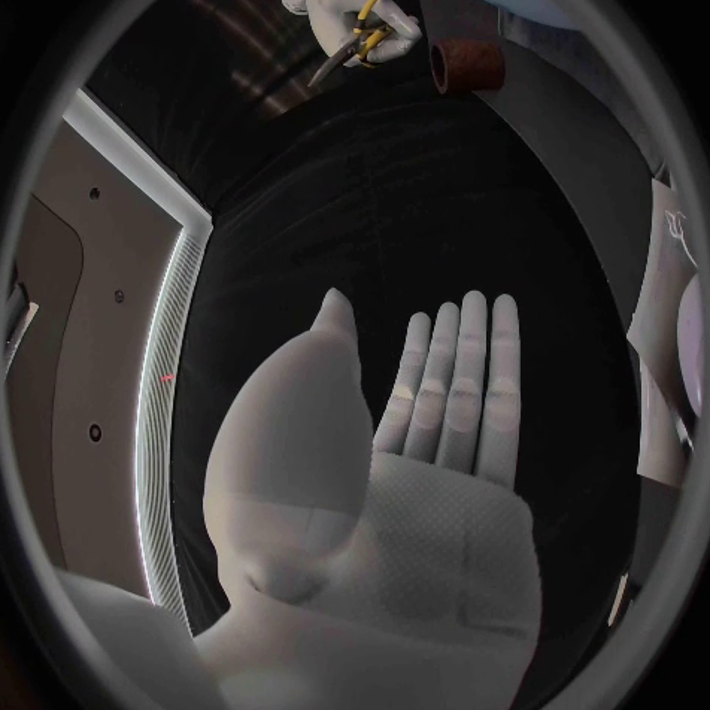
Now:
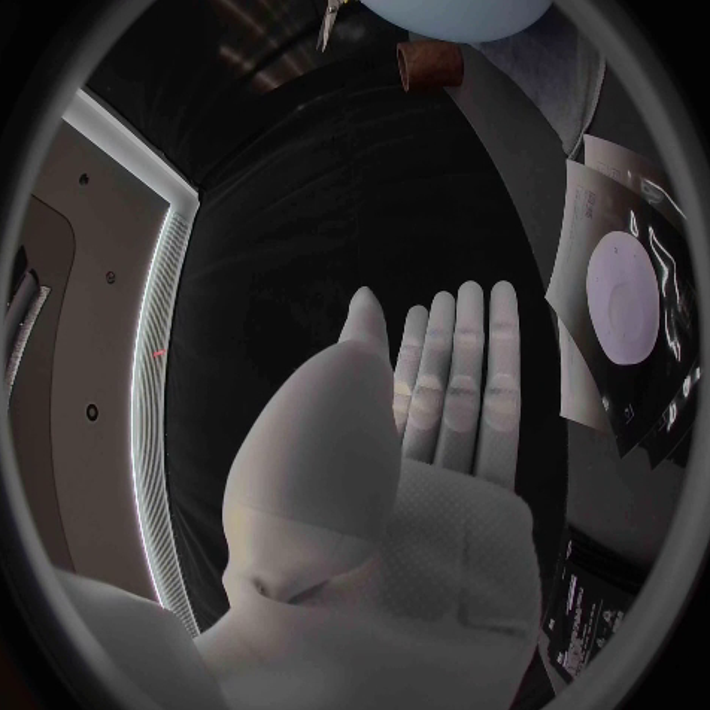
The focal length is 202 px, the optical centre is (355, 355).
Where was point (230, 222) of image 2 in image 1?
[243, 246]
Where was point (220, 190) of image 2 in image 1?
[233, 213]
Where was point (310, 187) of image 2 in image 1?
[328, 208]
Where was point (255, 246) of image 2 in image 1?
[269, 271]
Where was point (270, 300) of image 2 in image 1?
[285, 329]
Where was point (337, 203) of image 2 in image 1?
[357, 224]
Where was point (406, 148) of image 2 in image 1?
[428, 165]
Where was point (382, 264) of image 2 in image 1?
[410, 290]
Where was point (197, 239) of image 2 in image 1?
[210, 262]
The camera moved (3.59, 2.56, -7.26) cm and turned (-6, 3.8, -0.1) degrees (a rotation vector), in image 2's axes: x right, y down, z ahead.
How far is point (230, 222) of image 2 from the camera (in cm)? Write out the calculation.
In image 1: (243, 246)
Lens distortion: too large to triangulate
Estimated depth ≈ 93.5 cm
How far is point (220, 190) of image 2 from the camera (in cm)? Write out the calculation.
In image 1: (233, 213)
Lens distortion: too large to triangulate
Estimated depth ≈ 106.8 cm
